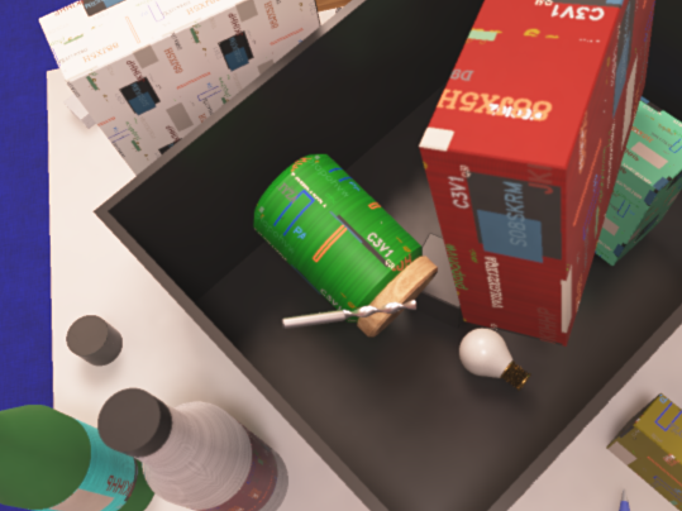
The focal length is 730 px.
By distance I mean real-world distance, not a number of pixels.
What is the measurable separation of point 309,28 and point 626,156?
23.3 centimetres

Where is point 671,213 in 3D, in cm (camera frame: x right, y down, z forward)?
(27.2, -3.5, 59.2)

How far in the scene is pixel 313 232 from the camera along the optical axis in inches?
19.24

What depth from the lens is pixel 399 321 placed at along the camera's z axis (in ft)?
1.91

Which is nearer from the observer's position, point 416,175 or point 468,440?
point 468,440

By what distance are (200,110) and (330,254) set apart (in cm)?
14.2

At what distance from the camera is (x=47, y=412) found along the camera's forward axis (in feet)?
1.43

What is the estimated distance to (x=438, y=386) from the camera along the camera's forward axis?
1.828ft

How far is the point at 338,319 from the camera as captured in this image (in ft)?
1.53

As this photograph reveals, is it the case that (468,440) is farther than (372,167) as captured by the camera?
No

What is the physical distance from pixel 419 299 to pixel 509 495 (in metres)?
0.22

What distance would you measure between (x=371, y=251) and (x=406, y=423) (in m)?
0.15

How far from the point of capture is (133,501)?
52.5cm

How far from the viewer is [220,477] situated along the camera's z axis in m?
0.41

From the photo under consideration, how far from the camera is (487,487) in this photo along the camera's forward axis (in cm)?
52.1

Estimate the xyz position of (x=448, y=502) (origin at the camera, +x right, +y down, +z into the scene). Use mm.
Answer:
(78, 180, 520)
